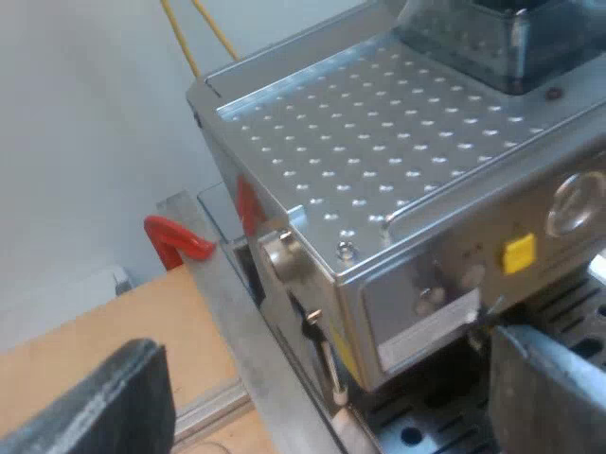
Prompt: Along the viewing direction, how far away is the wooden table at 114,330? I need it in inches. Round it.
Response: 30 in

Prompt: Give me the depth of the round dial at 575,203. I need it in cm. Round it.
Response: 33 cm

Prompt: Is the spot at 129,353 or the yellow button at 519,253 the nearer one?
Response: the spot at 129,353

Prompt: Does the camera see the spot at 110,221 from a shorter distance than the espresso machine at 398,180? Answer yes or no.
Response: no

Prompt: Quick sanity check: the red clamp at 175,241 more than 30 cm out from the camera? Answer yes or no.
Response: yes

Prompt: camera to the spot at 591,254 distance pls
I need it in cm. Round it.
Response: 37 cm

